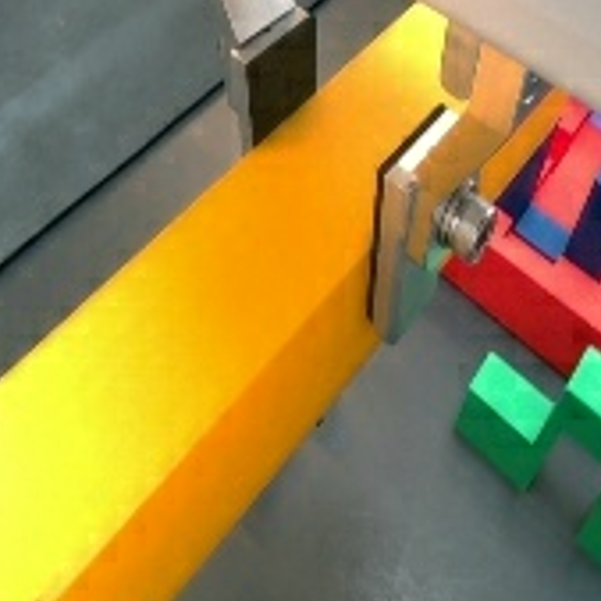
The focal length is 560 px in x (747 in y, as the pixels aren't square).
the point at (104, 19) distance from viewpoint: 52.9 cm
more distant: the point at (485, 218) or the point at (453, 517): the point at (453, 517)
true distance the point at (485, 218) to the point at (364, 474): 29.8 cm
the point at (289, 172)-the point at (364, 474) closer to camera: the point at (289, 172)
